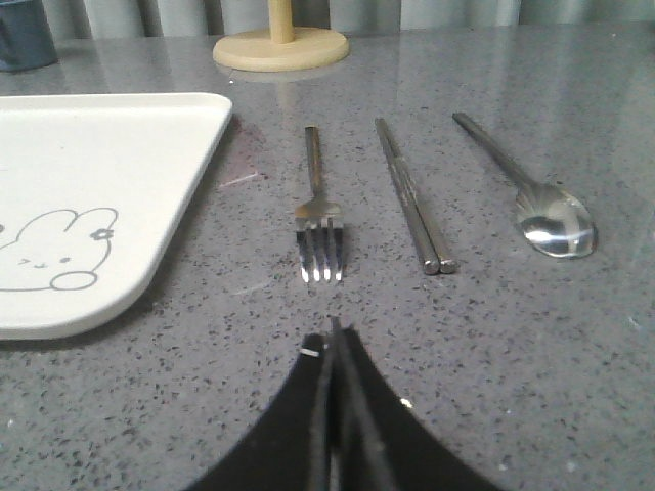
Query: For this image, determine the depth of the point at (92, 461). In mm, please. No need to be exact. Format: JSON
Result: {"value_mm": 156}
Query: How far from the point at (601, 366) is the point at (513, 221)? In mm, please. No need to be exact. Format: JSON
Result: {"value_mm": 97}
Query: what depth is the point at (513, 221) at
In mm, please. No need to be exact. Format: JSON
Result: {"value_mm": 261}
Query: Where along the depth axis is the point at (410, 16), counting from the camera? In mm, please. No need to be exact. Format: JSON
Result: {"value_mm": 637}
Query: Estimate the distance from the camera to the point at (462, 340). In mm, please. No need to be exact. Format: JSON
Result: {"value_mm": 192}
Query: Is the point at (636, 432) nearer the camera than the point at (538, 327), or is it the reverse? Format: JSON
Result: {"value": "point at (636, 432)"}
